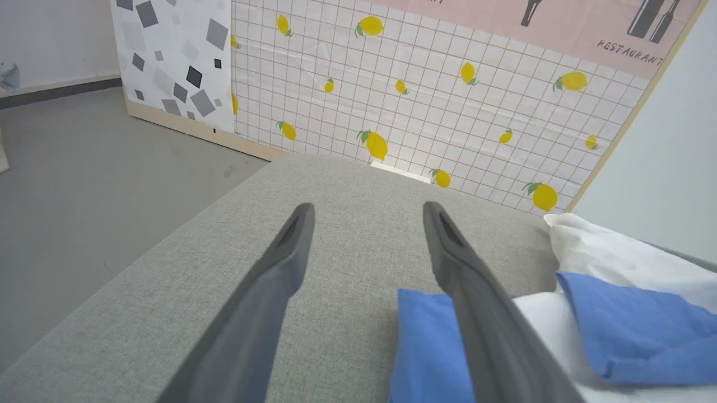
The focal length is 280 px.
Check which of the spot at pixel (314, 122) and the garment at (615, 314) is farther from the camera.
The spot at pixel (314, 122)
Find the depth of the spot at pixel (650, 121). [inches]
Approximately 34.7 inches
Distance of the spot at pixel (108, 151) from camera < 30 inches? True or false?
False
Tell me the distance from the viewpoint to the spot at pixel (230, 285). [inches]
Approximately 9.3 inches
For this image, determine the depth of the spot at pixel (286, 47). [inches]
Approximately 35.8 inches
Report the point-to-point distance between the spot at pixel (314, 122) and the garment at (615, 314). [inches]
Approximately 37.5 inches
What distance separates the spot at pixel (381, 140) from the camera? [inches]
Approximately 38.5 inches
